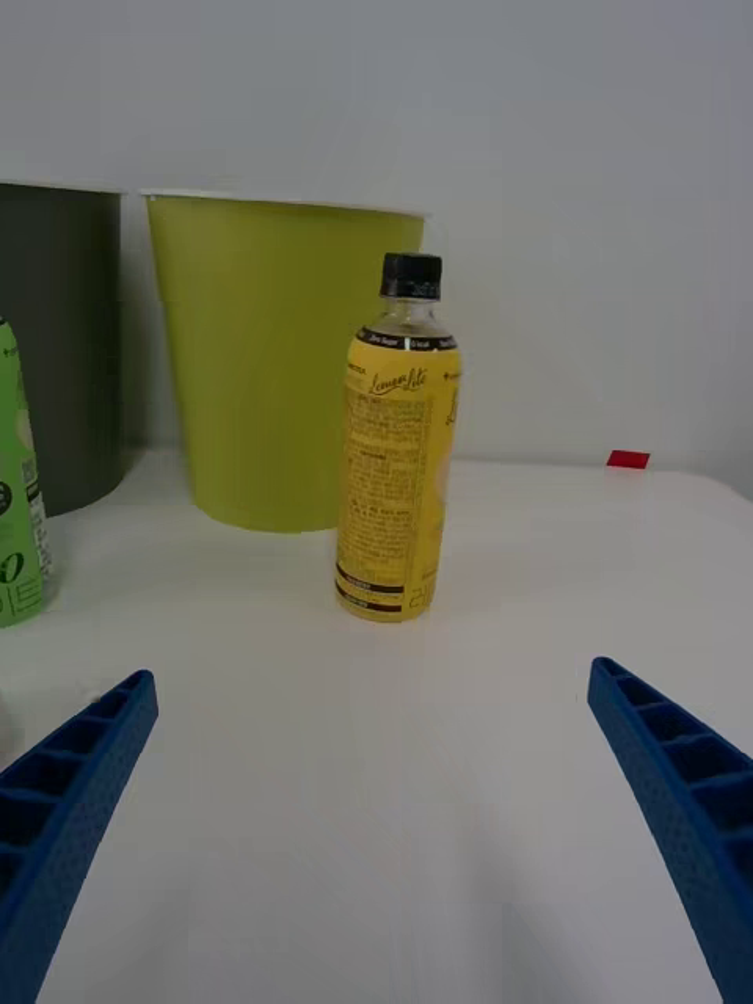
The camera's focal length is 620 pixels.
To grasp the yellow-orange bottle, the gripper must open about 6 centimeters.
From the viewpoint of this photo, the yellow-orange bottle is 32 centimeters away.
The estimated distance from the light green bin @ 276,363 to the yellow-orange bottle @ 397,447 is 13 centimeters.
